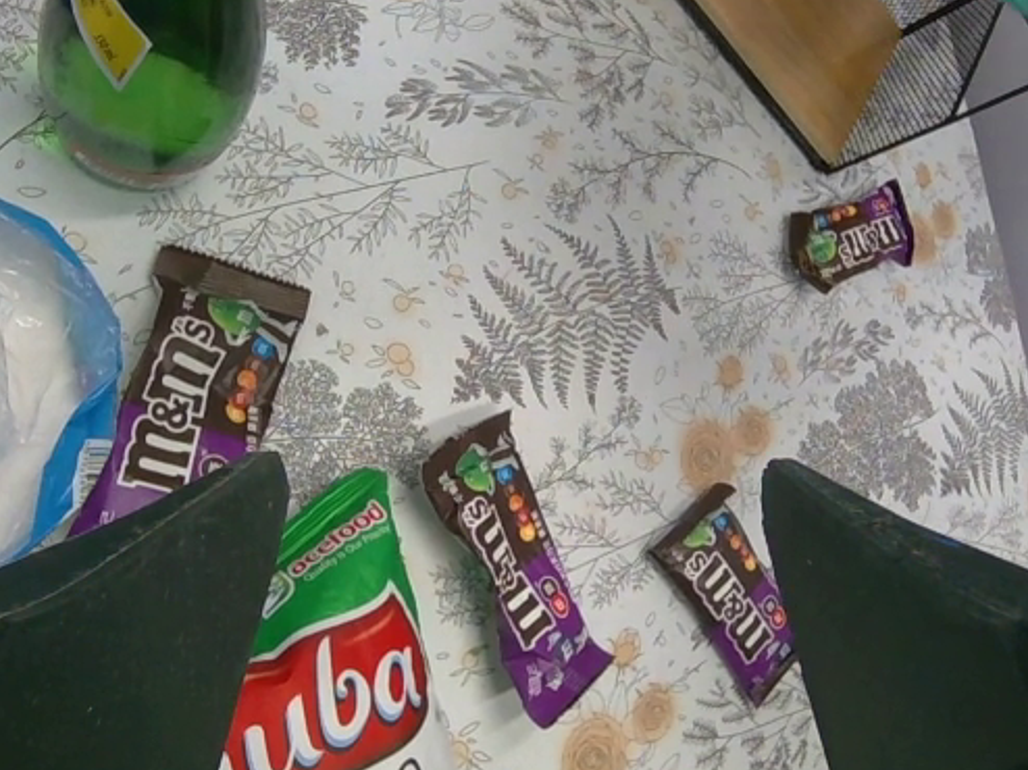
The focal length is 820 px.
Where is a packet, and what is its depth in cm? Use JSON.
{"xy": [477, 483], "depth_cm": 37.1}
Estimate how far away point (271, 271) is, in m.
0.355
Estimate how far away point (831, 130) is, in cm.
55.3
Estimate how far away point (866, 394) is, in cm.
55.5
